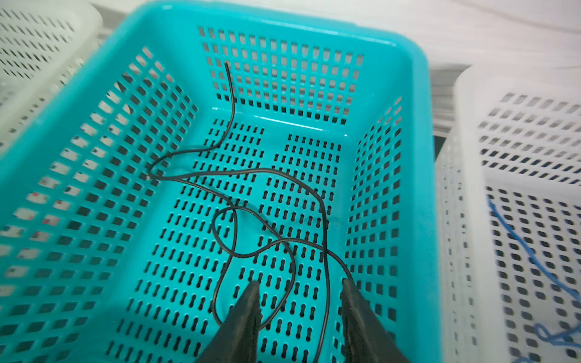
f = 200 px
If you ran np.fliplr on the photo, which side would the white basket seen at (511, 152) appear on, left or right?
Answer: Left
Would the teal basket seen at (112, 256) be cut away before the middle if you cropped the photo bit by bit from its right side?
Answer: No
